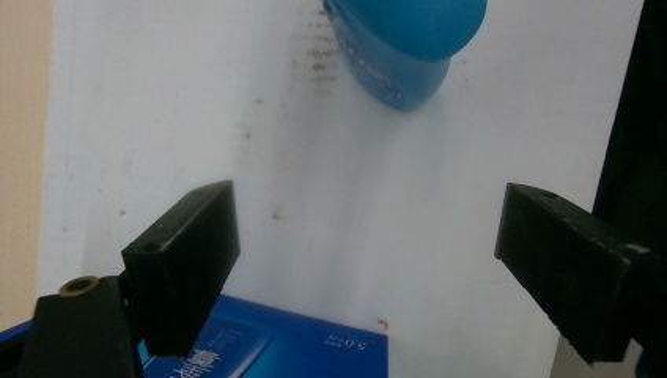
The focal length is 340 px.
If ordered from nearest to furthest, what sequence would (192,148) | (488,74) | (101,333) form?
(101,333) → (488,74) → (192,148)

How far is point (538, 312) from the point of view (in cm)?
28.2

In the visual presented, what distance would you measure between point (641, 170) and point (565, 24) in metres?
0.128

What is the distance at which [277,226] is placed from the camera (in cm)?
30.8

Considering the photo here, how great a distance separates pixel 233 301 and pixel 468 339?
210 mm

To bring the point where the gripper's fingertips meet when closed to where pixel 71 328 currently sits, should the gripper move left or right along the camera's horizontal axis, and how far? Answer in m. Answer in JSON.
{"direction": "left", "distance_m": 0.052}

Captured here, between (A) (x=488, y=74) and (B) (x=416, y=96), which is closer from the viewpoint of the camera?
(B) (x=416, y=96)

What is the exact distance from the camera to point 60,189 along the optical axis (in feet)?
1.108

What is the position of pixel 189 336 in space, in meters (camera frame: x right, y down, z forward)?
(-0.033, 0.033, 0.077)

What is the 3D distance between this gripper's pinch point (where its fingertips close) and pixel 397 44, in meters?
0.071

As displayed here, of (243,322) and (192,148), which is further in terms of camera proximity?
(192,148)

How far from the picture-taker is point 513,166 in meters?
0.275

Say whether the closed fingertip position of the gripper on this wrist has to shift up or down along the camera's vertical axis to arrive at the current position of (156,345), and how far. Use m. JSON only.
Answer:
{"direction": "down", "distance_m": 0.026}

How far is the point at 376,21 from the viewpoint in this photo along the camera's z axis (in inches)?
5.18

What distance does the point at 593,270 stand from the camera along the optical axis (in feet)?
0.225

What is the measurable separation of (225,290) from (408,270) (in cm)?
17.0

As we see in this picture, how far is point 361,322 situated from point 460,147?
0.174 metres

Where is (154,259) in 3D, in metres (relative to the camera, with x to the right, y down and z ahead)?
(-0.035, 0.014, 0.067)

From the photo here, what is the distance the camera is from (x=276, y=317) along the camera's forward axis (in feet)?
0.978

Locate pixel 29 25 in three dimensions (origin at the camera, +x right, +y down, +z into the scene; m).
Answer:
(-0.293, -0.157, 0.327)

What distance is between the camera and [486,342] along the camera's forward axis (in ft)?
0.950

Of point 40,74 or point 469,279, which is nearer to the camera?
point 469,279

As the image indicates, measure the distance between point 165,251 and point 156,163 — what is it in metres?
0.287

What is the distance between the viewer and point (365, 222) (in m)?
0.296

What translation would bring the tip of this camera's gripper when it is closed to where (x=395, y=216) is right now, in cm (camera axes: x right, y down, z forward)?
(4.3, 1.6, 17.9)

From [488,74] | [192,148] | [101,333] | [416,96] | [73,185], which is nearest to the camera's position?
[101,333]

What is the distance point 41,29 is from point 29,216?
185mm
